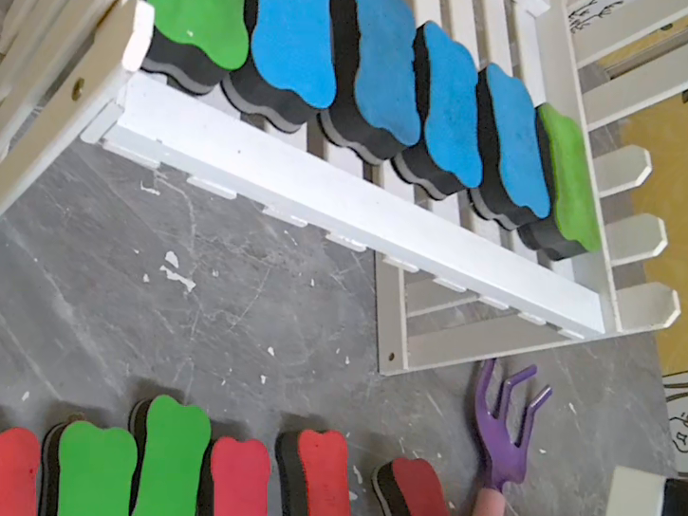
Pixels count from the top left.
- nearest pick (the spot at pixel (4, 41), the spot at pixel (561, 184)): the spot at pixel (4, 41)
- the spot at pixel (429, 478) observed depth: 16.5 in
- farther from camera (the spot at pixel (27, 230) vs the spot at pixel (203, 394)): the spot at pixel (203, 394)
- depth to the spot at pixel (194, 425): 12.2 in
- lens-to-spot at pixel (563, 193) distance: 13.7 in
